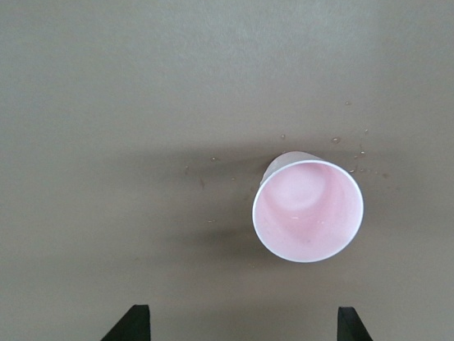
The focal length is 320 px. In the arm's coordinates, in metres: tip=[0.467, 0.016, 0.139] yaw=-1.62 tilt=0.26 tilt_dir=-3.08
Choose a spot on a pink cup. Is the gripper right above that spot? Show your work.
Pink cup: at (307, 212)
Where the gripper would land: (249, 206)
Error right in the image ≈ 0.053 m
Error up in the image ≈ -0.002 m
Image right, in the arm's axes = (cos(yaw), sin(yaw)) = (cos(-1.62), sin(-1.62)) = (-0.049, -0.999)
Image up, in the arm's axes = (-sin(yaw), cos(yaw)) = (0.999, -0.049)
Move = error right × image right + error up × image up = 0.053 × (-0.049, -0.999) + (-0.002) × (0.999, -0.049) = (-0.005, -0.053) m
Goal = tip + move = (0.467, 0.016) + (-0.005, -0.053) = (0.462, -0.037) m
Distance to move = √((-0.005)² + (-0.053)²) = 0.053 m
Lined up (within 0.02 m)? 0.053 ≥ 0.02, so no
